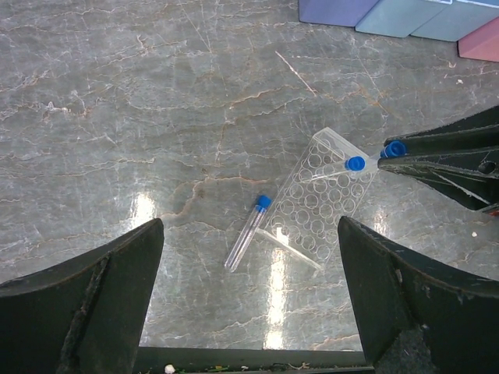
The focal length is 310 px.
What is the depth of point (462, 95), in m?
0.403
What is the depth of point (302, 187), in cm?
34.7
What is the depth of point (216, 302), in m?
0.320
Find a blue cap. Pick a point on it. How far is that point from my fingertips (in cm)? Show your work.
Where the fingertips would meet: pixel (250, 226), depth ≈ 14.9 cm
Blue cap: pixel (354, 164), depth ≈ 26.9 cm
Ahead = object depth − fingertip depth = 26.9 − 14.9 = 12.0 cm
Right of the fingertips ≈ 9.0 cm
Down from the fingertips ≈ -4.0 cm
Straight-line distance = √(ahead² + right² + down²) = √(12.0² + 9.0² + (-4.0)²) = 15.5 cm
